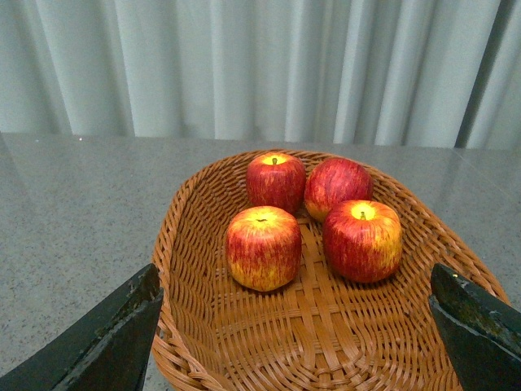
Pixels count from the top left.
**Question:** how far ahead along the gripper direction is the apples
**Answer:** 121 millimetres

